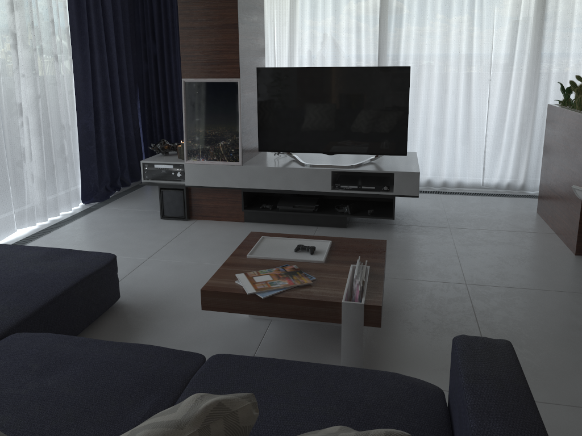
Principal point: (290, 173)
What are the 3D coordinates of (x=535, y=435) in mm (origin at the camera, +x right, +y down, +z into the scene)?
(553, 593, 1135)

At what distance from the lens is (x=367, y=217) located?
398cm

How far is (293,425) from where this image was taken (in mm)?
1426

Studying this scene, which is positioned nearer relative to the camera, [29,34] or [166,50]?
[29,34]

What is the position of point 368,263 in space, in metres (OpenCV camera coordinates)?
(0.39, 0.45, 2.53)

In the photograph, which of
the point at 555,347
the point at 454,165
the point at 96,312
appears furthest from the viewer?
the point at 454,165

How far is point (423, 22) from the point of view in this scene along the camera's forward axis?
4.98 meters

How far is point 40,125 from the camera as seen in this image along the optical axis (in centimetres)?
416

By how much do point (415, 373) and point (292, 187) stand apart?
208 centimetres

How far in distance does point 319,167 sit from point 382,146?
54cm

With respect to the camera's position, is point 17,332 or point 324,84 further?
point 324,84

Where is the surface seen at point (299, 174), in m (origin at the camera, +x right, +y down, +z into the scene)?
(0.07, 0.01, 4.02)

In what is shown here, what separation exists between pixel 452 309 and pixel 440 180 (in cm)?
272

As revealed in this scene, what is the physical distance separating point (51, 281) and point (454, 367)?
1881mm

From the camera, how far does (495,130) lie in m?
5.10

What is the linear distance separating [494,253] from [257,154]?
2.17 metres

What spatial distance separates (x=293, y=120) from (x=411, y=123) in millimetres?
1645

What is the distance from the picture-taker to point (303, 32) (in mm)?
5308

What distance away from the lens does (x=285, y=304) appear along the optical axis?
2.18 metres

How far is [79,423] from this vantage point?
4.77 feet

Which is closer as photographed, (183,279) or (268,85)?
(183,279)

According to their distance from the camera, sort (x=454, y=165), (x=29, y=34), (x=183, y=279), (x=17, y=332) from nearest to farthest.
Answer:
1. (x=17, y=332)
2. (x=183, y=279)
3. (x=29, y=34)
4. (x=454, y=165)

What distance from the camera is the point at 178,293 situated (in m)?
2.97
